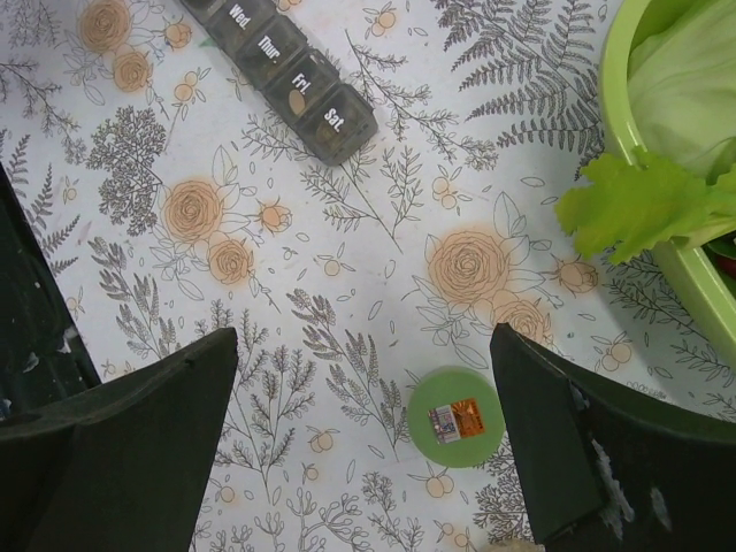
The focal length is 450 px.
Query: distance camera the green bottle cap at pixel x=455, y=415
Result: Depth: 22.8 cm.
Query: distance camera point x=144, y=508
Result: Depth: 8.9 cm.
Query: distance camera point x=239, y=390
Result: Depth: 26.9 cm.
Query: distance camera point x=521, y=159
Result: Depth: 24.6 cm.
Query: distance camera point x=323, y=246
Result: Depth: 26.4 cm.
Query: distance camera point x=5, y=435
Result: Depth: 6.5 cm.
